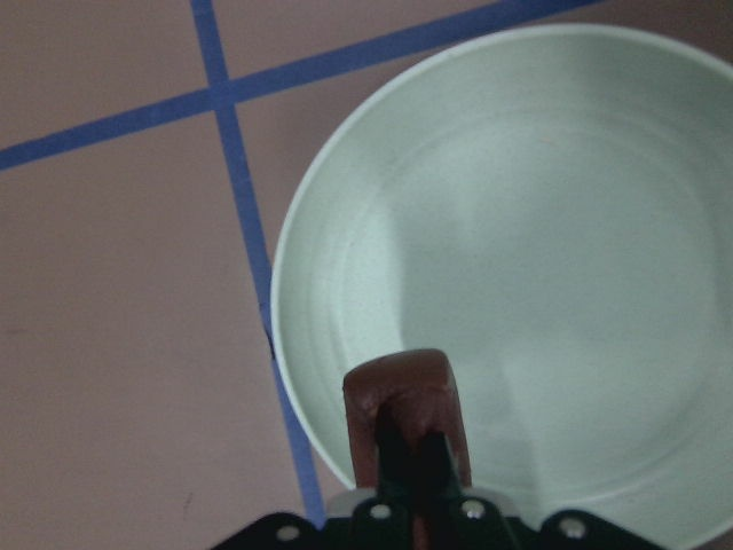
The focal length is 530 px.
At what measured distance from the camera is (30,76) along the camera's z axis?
0.244m

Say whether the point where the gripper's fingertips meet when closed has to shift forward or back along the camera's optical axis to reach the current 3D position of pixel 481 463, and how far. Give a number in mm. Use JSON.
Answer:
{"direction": "forward", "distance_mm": 64}

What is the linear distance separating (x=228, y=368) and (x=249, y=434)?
3.4 centimetres

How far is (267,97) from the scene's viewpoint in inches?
8.68

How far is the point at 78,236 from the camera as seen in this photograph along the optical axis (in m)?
0.254

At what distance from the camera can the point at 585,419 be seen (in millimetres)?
212

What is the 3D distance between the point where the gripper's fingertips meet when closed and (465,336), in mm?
70

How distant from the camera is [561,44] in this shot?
0.180 m

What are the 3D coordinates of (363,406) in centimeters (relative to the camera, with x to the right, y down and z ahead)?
(-0.2, 3.7, 14.8)

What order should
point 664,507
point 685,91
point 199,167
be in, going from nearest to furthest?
point 685,91 → point 664,507 → point 199,167

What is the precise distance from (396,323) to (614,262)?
8.7 centimetres

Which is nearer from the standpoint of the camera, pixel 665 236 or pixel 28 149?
pixel 665 236

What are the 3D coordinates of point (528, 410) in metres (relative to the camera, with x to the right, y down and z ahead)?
(0.064, 0.056, 0.216)

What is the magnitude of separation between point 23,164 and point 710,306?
1.001 ft

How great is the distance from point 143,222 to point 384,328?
12.2 centimetres

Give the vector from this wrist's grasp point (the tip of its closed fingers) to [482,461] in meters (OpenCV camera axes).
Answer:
(0.035, 0.021, 0.063)

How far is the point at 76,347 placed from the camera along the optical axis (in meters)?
0.266

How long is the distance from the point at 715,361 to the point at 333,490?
0.168 m

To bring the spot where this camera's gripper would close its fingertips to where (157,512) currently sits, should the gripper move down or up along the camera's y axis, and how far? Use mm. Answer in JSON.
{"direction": "down", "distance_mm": 65}

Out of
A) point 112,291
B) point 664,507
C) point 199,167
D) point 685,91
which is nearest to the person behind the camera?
point 685,91

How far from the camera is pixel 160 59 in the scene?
22.8 centimetres

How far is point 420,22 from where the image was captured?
0.201 metres

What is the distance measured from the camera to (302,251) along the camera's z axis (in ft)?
0.688

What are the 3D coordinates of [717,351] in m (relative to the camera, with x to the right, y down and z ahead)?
(0.128, 0.029, 0.195)

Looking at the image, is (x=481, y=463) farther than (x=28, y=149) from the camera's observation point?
No

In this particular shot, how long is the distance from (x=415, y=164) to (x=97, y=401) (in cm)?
19.9

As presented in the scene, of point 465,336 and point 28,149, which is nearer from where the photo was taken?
point 465,336
